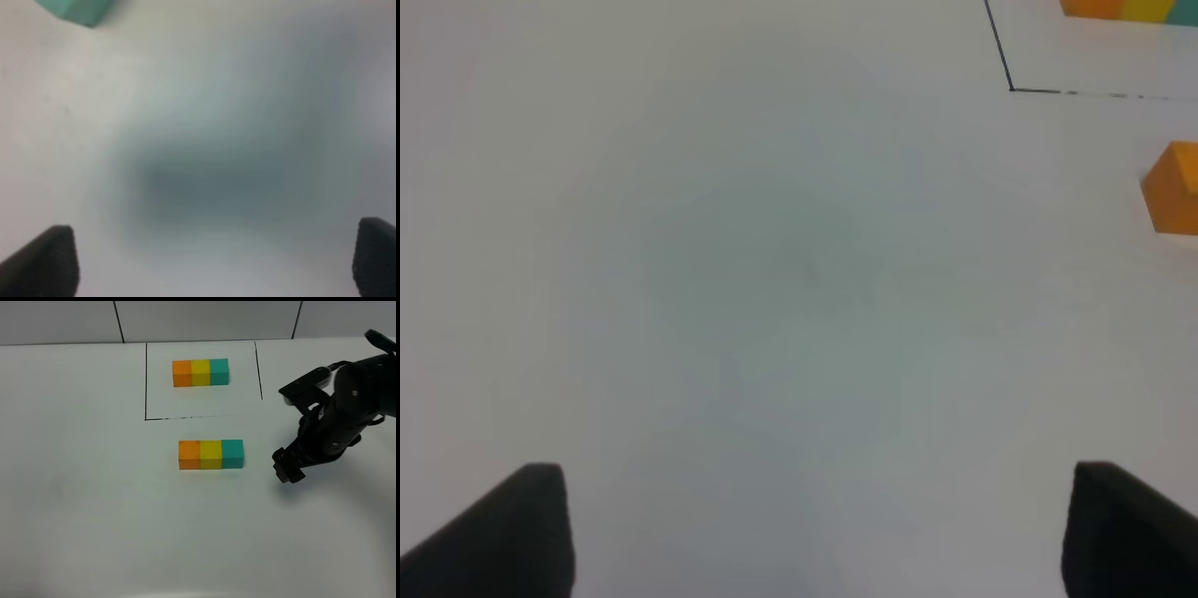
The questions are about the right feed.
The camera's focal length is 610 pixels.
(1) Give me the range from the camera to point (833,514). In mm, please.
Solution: Around 283 millimetres.
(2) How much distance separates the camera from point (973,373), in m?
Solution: Around 0.324 metres.
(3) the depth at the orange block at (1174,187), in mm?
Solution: Around 376 millimetres.
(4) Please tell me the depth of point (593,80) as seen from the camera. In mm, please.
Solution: Around 432 millimetres.
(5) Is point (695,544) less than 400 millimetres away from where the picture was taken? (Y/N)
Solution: Y.
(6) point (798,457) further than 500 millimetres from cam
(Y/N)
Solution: N.
